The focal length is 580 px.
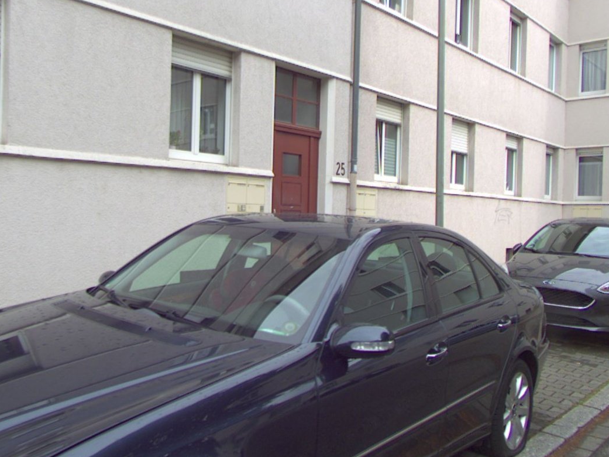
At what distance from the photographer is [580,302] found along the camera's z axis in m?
7.24

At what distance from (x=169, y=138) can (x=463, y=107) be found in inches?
325

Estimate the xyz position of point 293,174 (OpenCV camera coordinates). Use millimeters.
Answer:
(-186, -786, 8925)

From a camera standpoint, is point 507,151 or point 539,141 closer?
point 507,151

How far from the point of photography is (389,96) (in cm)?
1104

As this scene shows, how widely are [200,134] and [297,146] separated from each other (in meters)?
1.74

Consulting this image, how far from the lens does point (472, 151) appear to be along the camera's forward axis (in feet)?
45.7

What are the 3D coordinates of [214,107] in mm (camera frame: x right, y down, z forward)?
(-1371, -1763, 8652)

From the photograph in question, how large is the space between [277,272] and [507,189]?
12919mm

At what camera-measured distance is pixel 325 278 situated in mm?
4676

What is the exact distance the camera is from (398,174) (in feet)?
37.9

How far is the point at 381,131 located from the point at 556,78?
32.1 feet

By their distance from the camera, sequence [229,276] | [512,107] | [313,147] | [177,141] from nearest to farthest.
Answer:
[229,276] → [177,141] → [313,147] → [512,107]

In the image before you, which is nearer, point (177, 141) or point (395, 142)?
point (177, 141)

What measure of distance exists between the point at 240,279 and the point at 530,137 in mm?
14375

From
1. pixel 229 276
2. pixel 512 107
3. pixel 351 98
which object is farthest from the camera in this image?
pixel 512 107

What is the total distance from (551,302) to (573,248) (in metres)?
2.42

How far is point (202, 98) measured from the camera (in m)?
7.98

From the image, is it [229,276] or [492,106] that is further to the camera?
[492,106]

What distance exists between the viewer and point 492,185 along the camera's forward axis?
14276 mm

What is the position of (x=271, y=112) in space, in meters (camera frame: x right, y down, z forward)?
(-0.48, -1.57, 8.18)

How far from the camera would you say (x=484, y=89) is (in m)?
14.0

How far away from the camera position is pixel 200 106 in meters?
7.36
